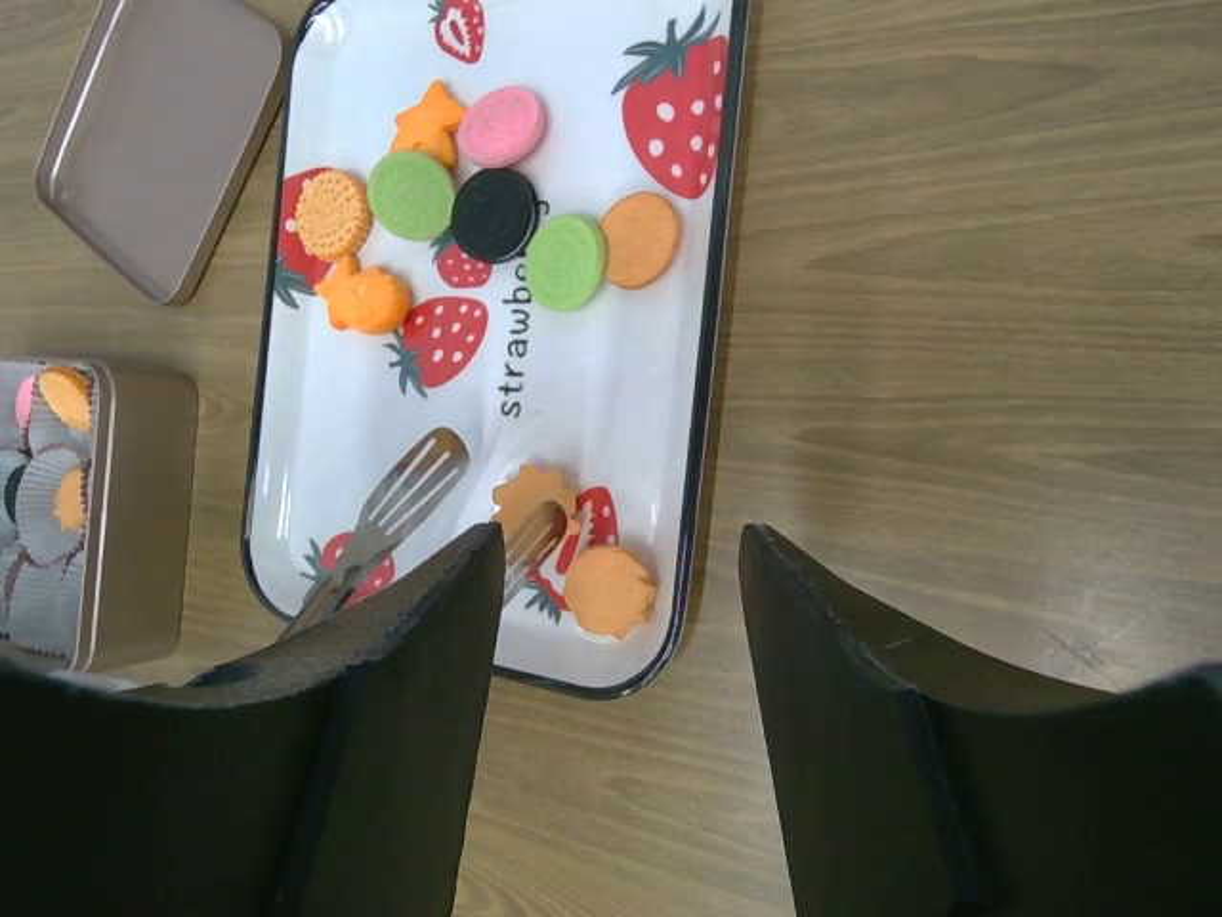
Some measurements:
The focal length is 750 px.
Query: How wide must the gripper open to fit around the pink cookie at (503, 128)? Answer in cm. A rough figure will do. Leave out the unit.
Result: 5
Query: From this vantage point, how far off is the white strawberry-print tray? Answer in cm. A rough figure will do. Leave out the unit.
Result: 35
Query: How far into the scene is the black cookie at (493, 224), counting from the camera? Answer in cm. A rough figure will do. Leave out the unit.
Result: 36
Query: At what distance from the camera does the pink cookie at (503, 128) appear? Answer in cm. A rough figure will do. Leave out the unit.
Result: 36
